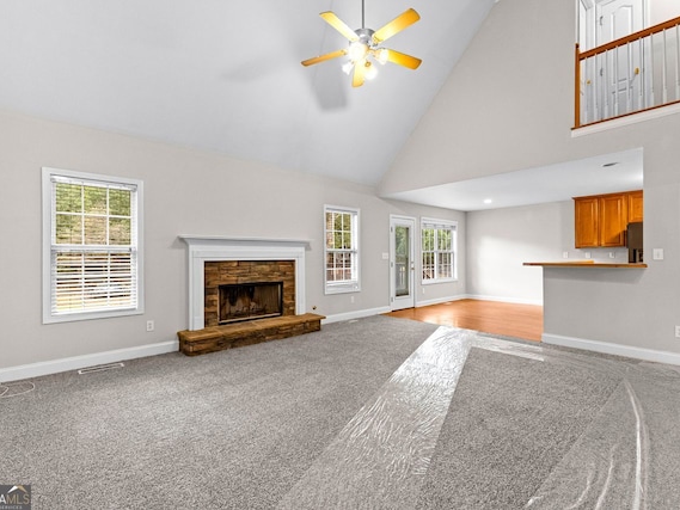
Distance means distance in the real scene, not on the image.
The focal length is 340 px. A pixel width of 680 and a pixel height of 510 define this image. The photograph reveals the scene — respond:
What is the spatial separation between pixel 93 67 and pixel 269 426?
377cm

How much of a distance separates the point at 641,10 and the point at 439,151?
3.52 metres

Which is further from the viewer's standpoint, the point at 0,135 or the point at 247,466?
the point at 0,135

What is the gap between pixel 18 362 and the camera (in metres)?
3.32

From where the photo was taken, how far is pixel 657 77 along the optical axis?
4513mm

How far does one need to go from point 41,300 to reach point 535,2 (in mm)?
7030

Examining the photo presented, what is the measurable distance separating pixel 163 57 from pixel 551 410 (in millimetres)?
4840

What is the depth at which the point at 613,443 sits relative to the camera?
6.90ft

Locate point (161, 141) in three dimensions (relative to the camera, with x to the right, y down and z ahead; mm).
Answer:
(-2225, -1418, 4225)

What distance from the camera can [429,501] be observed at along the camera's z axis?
5.32ft

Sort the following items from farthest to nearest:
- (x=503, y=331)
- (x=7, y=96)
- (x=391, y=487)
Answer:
(x=503, y=331), (x=7, y=96), (x=391, y=487)

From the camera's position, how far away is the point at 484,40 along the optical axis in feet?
16.9

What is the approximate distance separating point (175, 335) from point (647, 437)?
181 inches

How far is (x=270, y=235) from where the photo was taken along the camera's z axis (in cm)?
528

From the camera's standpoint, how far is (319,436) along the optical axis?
2210mm

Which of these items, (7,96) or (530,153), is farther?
(530,153)

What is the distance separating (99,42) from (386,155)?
4398mm

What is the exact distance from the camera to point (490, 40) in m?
5.09

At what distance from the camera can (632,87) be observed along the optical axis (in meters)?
4.82

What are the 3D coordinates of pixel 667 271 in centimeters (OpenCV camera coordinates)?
(357, 18, 372)

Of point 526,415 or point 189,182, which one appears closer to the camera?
point 526,415

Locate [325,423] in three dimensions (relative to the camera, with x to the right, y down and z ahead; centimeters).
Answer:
(-10, 119, 239)

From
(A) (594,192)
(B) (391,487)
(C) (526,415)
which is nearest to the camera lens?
(B) (391,487)
